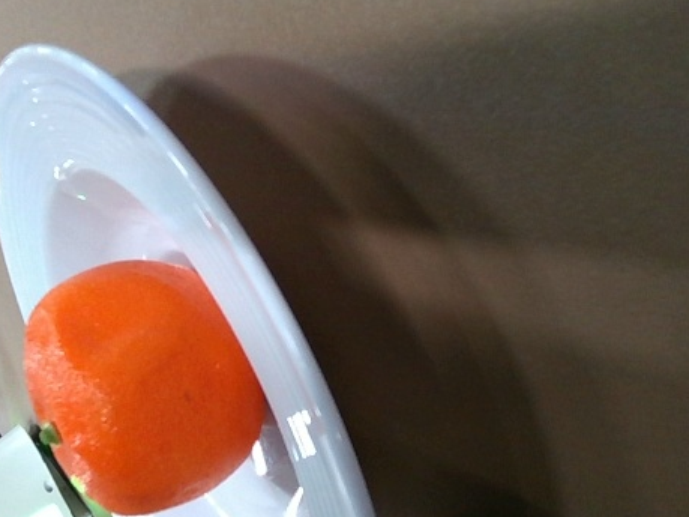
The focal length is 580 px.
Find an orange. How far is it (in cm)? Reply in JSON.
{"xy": [144, 385], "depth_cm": 14.1}
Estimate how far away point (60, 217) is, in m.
0.196
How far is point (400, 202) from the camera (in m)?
0.110
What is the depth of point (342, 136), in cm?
11.5
